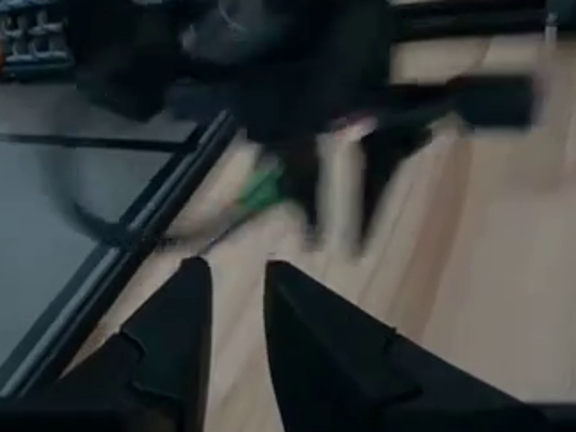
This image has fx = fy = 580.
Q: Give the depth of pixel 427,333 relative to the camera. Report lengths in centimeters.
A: 43.5 centimeters.
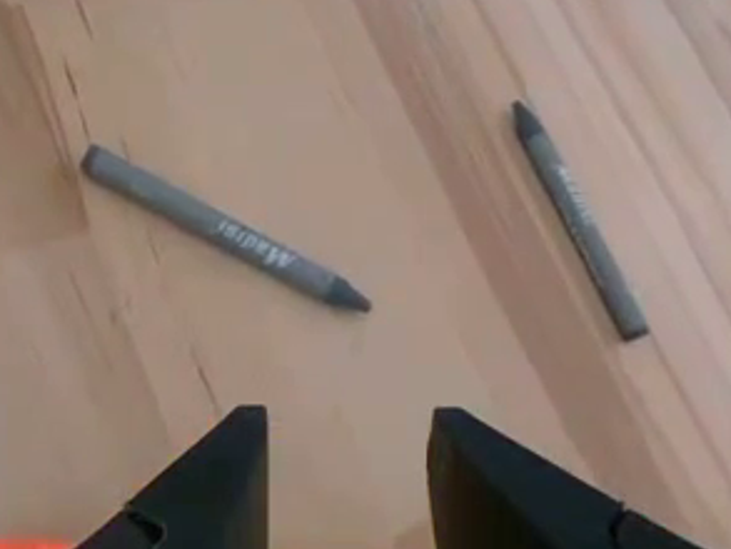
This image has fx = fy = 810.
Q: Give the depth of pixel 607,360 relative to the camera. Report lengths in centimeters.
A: 26.4 centimeters.
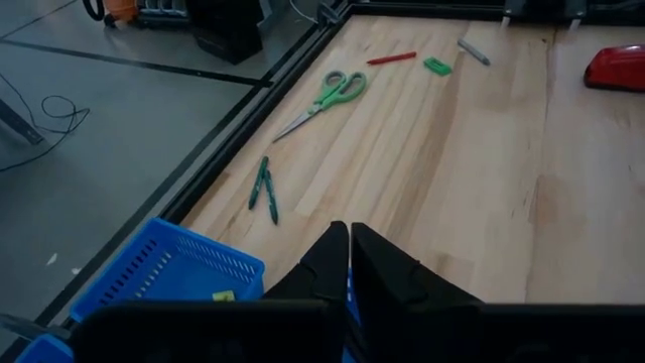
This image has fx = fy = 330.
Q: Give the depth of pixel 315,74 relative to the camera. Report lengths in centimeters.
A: 58.7 centimeters.
